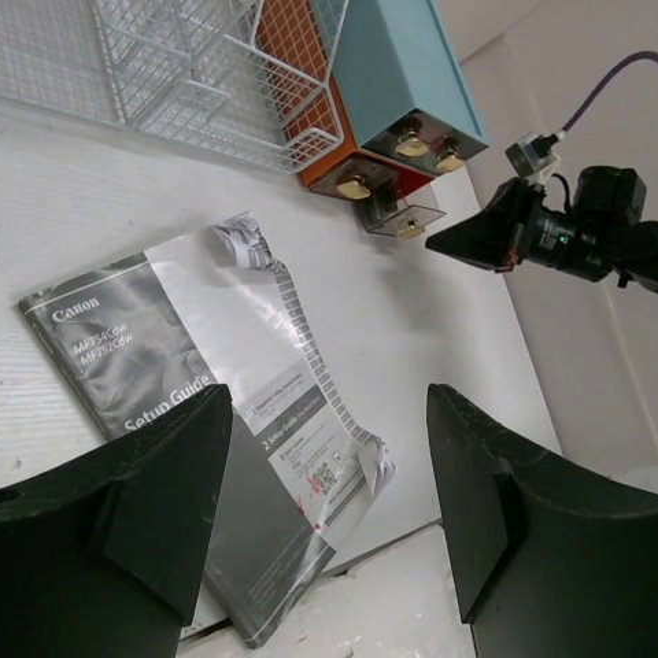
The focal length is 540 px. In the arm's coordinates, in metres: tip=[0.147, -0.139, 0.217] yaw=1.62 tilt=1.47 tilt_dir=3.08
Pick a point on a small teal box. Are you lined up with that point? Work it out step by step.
Small teal box: at (402, 85)
Going straight down, the gripper lands at: (36, 515)
Gap right in the picture ≈ 0.157 m
Gap up in the picture ≈ 0.374 m
Picture right, in the arm's axes = (cos(yaw), sin(yaw)) = (cos(1.62), sin(1.62)) = (-0.049, 0.999)
Picture up, in the arm's axes = (-sin(yaw), cos(yaw)) = (-0.999, -0.049)
Move = gap right · picture right + gap up · picture up = 0.157 · (-0.049, 0.999) + 0.374 · (-0.999, -0.049) = (-0.381, 0.139) m
New position = tip + move = (0.147, -0.139) + (-0.381, 0.139) = (-0.234, 0.000) m
Distance to move = √((-0.381)² + 0.139²) = 0.406 m
Lined up (within 0.02 m)? 0.406 ≥ 0.02, so no
